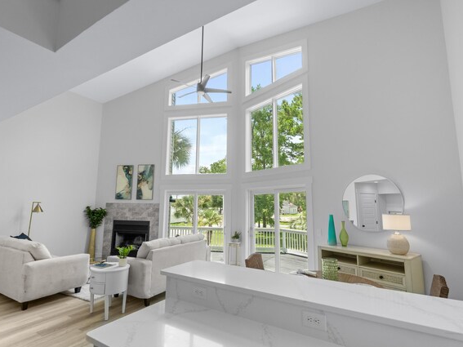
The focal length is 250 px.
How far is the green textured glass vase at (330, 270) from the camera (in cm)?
186.7
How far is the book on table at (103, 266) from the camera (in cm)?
346.7
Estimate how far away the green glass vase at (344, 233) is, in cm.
388.1
